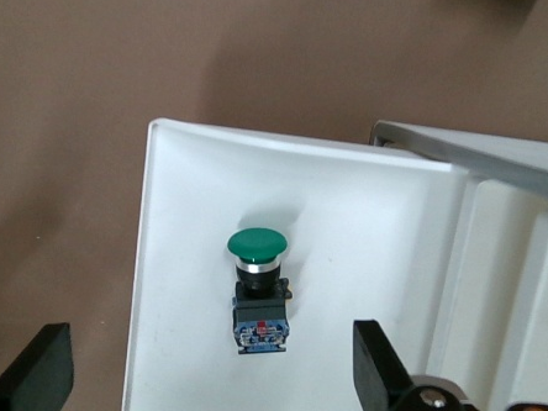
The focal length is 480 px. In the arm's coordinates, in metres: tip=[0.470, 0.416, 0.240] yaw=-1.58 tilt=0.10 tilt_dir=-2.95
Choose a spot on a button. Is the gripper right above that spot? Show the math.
Button: at (259, 290)
Going straight down, the gripper lands at: (219, 196)
Error right in the picture ≈ 0.025 m
Error up in the picture ≈ -0.058 m
Picture right, in the arm's axes = (cos(yaw), sin(yaw)) = (cos(-1.58), sin(-1.58)) = (-0.009, -1.000)
Picture up, in the arm's axes = (-sin(yaw), cos(yaw)) = (1.000, -0.009)
Move = error right × picture right + error up × picture up = 0.025 × (-0.009, -1.000) + (-0.058) × (1.000, -0.009) = (-0.058, -0.024) m
New position = tip + move = (0.470, 0.416) + (-0.058, -0.024) = (0.412, 0.392) m
Length of the move = √((-0.058)² + (-0.024)²) = 0.063 m
Lined up (within 0.02 m)? 0.063 ≥ 0.02, so no
